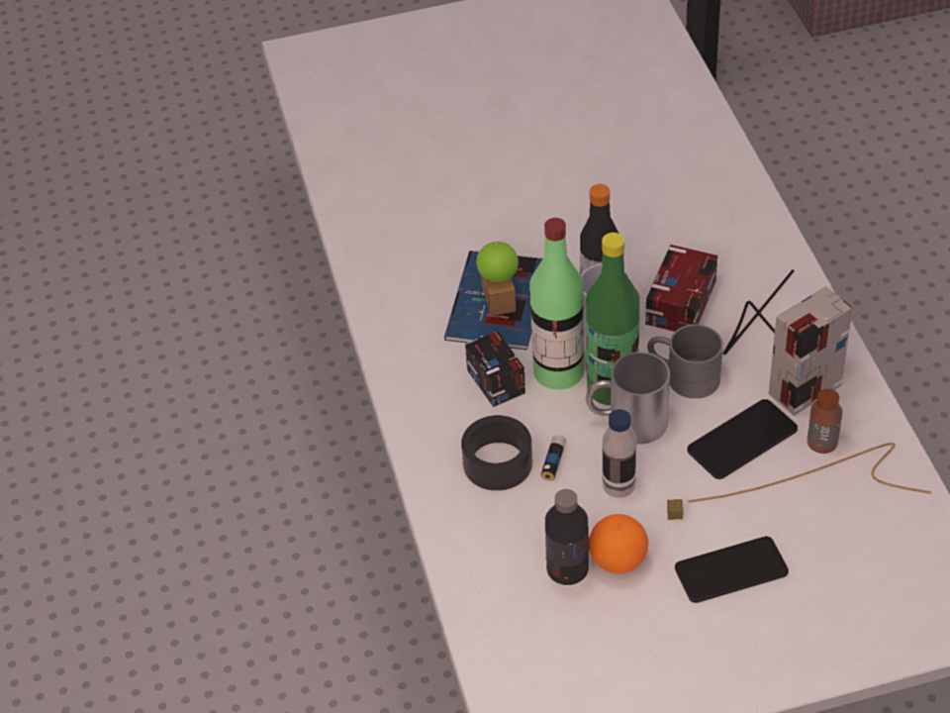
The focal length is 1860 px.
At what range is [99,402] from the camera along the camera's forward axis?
11.772ft

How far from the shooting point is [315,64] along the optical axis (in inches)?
129.77

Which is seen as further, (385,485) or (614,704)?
(385,485)

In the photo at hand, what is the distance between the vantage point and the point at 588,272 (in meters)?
2.760

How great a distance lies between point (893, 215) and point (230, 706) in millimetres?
1702

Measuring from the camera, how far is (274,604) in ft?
10.660

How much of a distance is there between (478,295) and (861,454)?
638mm

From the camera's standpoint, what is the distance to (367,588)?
10.702 feet

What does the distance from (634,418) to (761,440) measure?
0.616 ft

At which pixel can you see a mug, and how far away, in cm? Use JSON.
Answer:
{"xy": [693, 359], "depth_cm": 277.4}

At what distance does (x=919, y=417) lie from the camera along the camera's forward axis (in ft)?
11.355

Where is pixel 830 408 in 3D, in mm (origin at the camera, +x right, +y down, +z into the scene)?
(495, 72, 2585)

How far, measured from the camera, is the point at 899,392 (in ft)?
11.497

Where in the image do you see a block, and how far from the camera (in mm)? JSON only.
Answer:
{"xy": [675, 509], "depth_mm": 2567}

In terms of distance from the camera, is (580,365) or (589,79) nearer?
(580,365)

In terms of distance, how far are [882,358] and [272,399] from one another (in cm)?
117.4

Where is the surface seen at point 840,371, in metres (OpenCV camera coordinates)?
(0.532, 0.022, 2.702)

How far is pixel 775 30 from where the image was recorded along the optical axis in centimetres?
425.3

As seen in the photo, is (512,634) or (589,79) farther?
(589,79)
